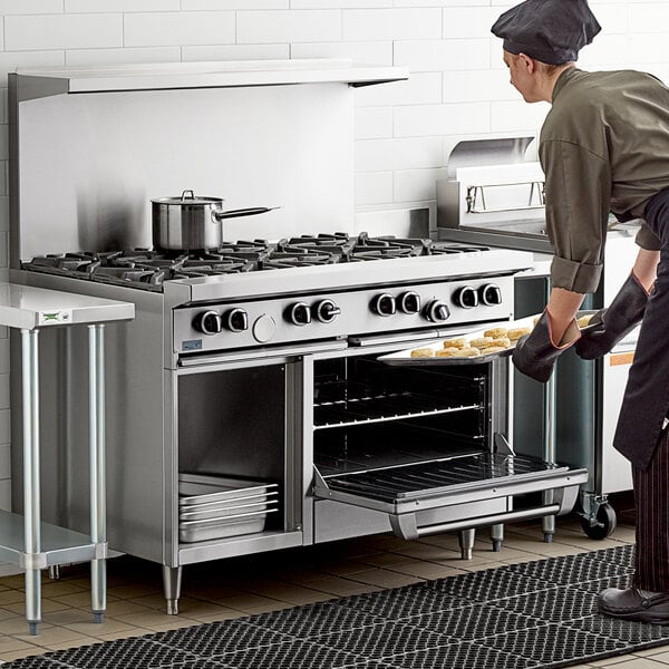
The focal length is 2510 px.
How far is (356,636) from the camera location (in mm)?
6826

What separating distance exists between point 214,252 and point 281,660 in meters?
1.70

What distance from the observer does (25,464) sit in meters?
6.76

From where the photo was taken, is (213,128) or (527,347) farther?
(213,128)

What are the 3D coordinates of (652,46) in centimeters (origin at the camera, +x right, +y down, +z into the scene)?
(125, -113, 988)

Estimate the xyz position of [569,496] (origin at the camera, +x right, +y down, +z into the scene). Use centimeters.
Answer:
(73, 50, 778)

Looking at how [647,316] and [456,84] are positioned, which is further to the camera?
[456,84]

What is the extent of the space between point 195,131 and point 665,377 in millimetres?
2182

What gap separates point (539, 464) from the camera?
25.6 feet

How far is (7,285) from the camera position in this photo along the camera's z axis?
24.4 feet

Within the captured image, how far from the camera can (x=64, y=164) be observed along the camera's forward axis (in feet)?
25.6

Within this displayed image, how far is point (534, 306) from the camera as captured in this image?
858 cm

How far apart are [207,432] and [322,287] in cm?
75

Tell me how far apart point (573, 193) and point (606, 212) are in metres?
0.13

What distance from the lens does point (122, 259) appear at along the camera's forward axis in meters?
7.58

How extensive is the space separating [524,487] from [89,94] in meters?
1.82

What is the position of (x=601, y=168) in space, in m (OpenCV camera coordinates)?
(0.69, -0.43, 6.46)

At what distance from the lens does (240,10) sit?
832 centimetres

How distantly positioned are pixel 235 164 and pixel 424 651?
2.30 m

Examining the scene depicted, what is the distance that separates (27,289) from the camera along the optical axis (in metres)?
7.31
